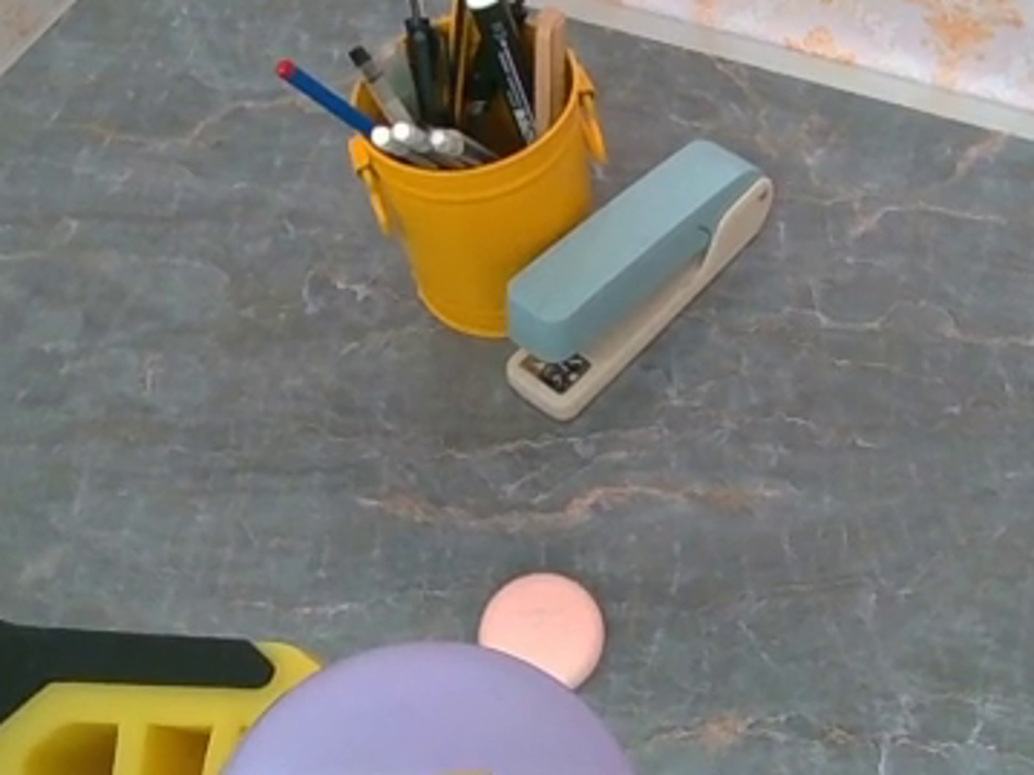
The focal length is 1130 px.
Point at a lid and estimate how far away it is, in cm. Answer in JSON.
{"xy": [410, 738], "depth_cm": 10.3}
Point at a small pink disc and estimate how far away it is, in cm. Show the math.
Pixel: (542, 629)
Edge pixels: (492, 596), (602, 648)
Apparent size = sqrt((602 - 492)**2 + (648 - 596)**2) = 122 px
Actual size ~ 4.8 cm
Depth = focal length * actual size / apparent size = 1130 * 4.8 / 122 = 44.5 cm
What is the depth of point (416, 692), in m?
0.106
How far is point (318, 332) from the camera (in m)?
0.550
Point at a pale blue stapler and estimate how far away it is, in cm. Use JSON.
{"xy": [637, 275], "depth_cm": 48.7}
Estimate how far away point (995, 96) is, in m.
0.606
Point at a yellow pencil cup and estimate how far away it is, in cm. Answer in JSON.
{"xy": [470, 188], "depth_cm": 44.7}
